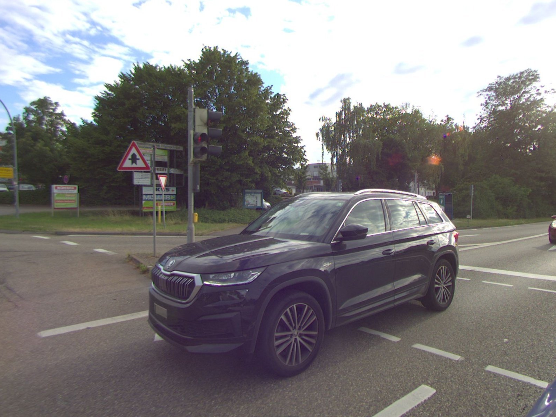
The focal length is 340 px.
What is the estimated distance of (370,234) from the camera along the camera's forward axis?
3.49m

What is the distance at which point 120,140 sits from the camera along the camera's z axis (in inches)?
985

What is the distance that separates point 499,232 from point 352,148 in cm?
2722

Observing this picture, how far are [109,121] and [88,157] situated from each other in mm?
2981

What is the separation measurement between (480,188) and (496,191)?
4405 millimetres

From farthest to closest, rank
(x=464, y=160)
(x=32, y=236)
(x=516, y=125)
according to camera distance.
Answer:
(x=464, y=160) → (x=516, y=125) → (x=32, y=236)

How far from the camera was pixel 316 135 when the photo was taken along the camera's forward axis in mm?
43483

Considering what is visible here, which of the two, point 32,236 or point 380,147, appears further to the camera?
point 380,147

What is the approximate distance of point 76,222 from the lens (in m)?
19.5

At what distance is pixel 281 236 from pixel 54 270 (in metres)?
6.70

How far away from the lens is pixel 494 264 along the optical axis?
8.00 metres

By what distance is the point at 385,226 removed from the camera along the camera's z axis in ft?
13.9

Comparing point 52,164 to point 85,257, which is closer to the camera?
point 85,257

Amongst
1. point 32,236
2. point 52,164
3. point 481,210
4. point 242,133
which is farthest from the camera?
point 52,164

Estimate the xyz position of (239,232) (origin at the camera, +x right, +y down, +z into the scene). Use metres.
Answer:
(-0.48, 0.29, 4.37)

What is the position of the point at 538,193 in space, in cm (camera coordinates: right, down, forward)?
(3184, -175, 4090)

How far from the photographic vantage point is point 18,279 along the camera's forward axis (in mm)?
7173

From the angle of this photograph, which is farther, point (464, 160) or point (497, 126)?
point (464, 160)

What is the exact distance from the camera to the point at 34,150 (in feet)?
116

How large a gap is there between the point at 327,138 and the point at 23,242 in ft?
117

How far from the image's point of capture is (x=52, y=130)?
40.0 m

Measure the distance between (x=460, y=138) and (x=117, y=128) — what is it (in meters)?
57.8

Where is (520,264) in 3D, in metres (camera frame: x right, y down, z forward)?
(5.76, 1.28, 7.97)
